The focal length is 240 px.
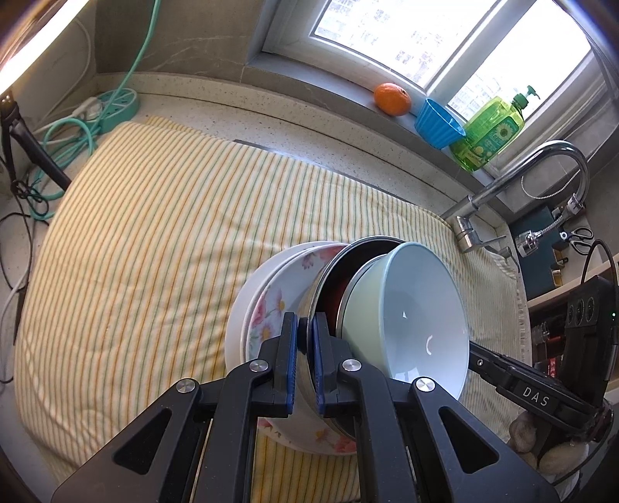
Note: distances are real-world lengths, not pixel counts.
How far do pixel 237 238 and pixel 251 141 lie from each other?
0.660 feet

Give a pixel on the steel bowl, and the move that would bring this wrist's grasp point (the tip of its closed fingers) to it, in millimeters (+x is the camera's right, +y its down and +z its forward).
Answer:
(306, 318), offset (1, -4, -15)

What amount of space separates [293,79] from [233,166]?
21.5cm

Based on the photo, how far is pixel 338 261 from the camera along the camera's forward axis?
135 mm

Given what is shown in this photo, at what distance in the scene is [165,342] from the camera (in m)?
0.170

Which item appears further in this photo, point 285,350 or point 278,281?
point 278,281

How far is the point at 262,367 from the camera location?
0.077m

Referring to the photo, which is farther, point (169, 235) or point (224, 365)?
point (169, 235)

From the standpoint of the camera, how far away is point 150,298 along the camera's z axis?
179 millimetres

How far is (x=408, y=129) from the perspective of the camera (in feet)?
1.287

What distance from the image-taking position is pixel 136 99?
0.888ft

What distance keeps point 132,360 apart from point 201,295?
0.092 meters

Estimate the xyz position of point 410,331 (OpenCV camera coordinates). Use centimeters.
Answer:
(6.9, 4.9, 14.1)

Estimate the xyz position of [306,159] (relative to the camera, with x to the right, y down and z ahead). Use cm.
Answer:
(0.2, -16.0, 36.5)

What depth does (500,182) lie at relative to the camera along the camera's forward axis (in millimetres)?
274

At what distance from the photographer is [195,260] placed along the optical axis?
0.206 metres

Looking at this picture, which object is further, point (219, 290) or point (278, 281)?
point (219, 290)

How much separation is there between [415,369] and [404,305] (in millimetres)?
44

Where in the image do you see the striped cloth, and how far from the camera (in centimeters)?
[155, 239], 19.9 centimeters
